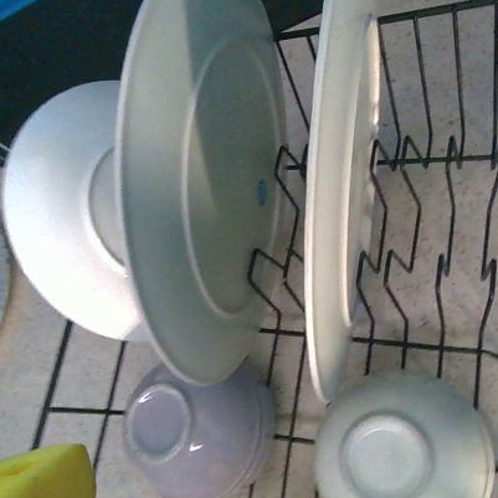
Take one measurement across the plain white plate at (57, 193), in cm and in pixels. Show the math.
Real size ~ 15.5 cm
Edge pixels: (55, 97), (79, 324)
Apparent size = sqrt((79 - 55)**2 + (324 - 97)**2) = 228 px
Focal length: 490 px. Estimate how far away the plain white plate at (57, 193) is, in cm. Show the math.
Distance = focal length * real size / apparent size = 490 * 15.5 / 228 = 33.3 cm
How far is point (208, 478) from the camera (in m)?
0.321
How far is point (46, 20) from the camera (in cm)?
45.4
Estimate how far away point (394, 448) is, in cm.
26.6
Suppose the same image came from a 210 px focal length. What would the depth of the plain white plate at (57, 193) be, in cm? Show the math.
Distance = focal length * real size / apparent size = 210 * 15.5 / 228 = 14.3 cm
